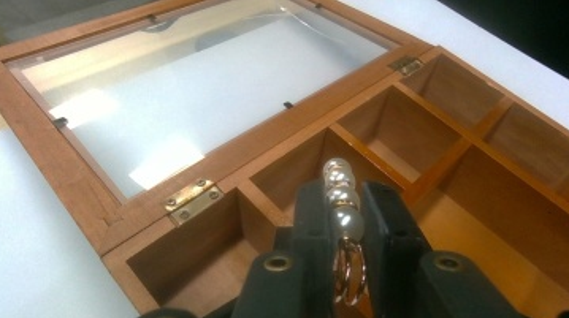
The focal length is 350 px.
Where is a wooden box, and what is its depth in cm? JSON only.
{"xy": [522, 200], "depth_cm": 20.4}
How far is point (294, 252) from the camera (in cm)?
7.8
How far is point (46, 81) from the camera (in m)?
0.23
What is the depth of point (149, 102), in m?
0.24
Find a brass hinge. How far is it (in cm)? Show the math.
Position in the image: (195, 198)
Edges: (170, 214), (215, 184)
Span in pixels = √((215 - 170)² + (214 - 184)²) = 54 px
True span ≈ 2.4 cm
Depth = focal length · true span / span in pixels = 350 · 2.4 / 54 = 15.6 cm
